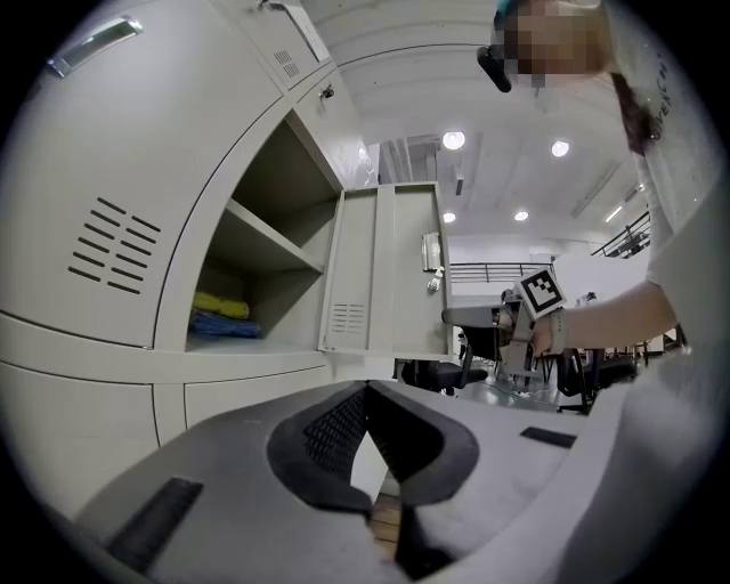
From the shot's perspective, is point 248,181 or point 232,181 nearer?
point 232,181

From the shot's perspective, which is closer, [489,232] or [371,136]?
[371,136]

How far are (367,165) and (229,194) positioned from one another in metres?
0.864

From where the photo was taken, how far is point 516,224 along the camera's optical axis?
4.835 metres

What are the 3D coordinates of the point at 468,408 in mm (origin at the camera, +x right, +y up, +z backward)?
(47, -54, -64)

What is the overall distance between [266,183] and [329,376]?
21.92 inches

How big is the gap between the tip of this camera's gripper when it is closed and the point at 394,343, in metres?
0.250

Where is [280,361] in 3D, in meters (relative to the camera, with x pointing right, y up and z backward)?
(-0.129, -0.105, -0.234)

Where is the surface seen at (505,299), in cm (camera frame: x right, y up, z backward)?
(21.9, -1.2, -22.5)

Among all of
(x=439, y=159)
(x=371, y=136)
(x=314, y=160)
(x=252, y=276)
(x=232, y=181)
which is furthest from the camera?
(x=439, y=159)

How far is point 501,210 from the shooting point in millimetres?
4697

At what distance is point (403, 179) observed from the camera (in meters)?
4.341

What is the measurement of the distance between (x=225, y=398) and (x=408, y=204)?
1.722 feet

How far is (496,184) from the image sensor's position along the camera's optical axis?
12.487 ft

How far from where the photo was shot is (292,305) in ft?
1.491

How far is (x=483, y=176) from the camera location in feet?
12.212

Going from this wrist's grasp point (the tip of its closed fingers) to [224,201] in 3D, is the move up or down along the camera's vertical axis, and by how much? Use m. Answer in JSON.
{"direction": "up", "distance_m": 0.157}

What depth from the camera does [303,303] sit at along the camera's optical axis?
0.442 m

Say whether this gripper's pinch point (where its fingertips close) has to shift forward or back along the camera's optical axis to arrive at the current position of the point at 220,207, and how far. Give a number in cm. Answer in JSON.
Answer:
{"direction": "forward", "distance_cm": 3.8}

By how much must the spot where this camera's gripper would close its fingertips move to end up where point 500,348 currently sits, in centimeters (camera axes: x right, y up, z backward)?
(20.6, -3.7, -11.6)

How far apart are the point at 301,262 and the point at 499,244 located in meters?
7.601

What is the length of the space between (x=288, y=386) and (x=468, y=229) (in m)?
7.203

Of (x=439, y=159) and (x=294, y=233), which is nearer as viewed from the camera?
(x=294, y=233)

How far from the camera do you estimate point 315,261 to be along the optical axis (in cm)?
42.2

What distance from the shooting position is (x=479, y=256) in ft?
18.941

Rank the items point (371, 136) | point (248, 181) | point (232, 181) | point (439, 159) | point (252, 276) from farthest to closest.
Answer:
1. point (439, 159)
2. point (371, 136)
3. point (252, 276)
4. point (248, 181)
5. point (232, 181)

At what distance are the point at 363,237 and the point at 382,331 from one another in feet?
0.766
